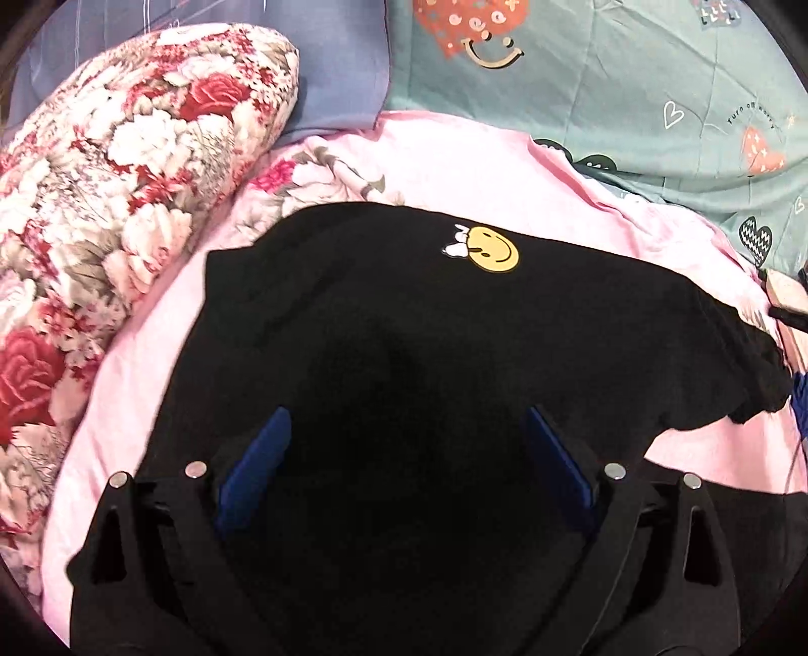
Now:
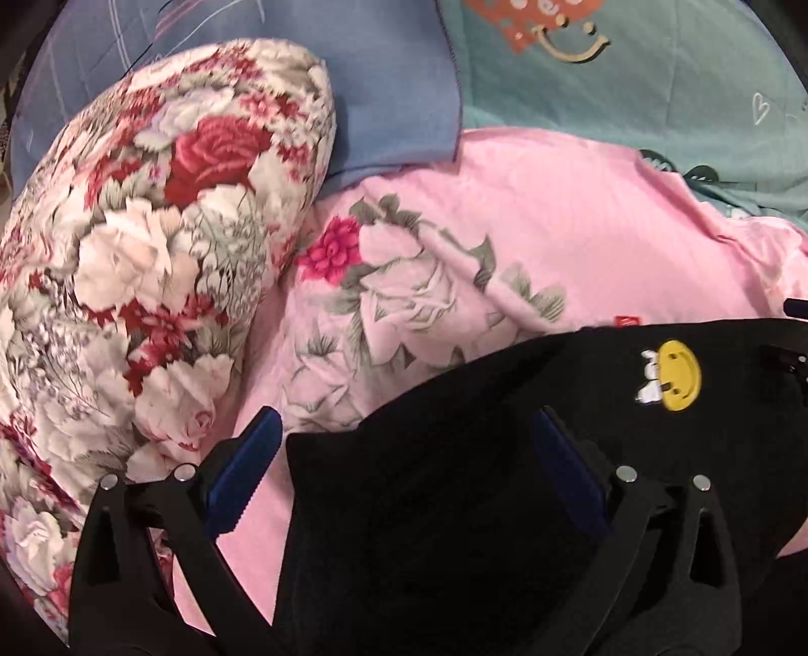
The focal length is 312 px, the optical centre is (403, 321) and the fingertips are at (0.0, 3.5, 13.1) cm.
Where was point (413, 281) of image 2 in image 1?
[323, 194]
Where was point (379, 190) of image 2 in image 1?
[315, 144]
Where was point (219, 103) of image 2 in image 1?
[223, 65]
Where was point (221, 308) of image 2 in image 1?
[195, 184]
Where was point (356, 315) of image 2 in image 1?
[279, 208]
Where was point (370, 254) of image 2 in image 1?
[298, 179]
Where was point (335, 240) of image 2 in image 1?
[277, 171]
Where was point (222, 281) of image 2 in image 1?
[201, 168]
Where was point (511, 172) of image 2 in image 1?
[416, 141]
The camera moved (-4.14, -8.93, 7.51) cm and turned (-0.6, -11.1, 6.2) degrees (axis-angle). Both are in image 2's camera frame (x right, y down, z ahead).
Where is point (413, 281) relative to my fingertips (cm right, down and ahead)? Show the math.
Match in image 1: (323, 194)
Lens distortion: too large to triangulate
Depth by eye ~ 19.8 cm
Right of the camera = (x - centre x) * depth / focal length = (413 - 403) * 19.8 / 312 = 0.6 cm
Down from the camera = (y - centre y) * depth / focal length = (281 - 321) * 19.8 / 312 = -2.5 cm
From the fingertips = (right, down, depth) - fingertips = (0.6, -2.5, 19.8) - (0.0, 3.5, 13.1) = (0.6, -6.0, 6.7) cm
Is that point where the fingertips would close? no
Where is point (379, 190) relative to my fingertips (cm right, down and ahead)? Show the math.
Match in image 1: (315, 144)
Lens distortion: too large to triangulate
Depth by eye ~ 25.0 cm
Right of the camera ~ -2.1 cm
Down from the camera ~ -11.2 cm
From the fingertips = (right, down, depth) - fingertips = (-2.1, -11.2, 25.0) - (0.0, 3.5, 13.1) = (-2.1, -14.7, 11.9) cm
Is that point where the fingertips would close? no
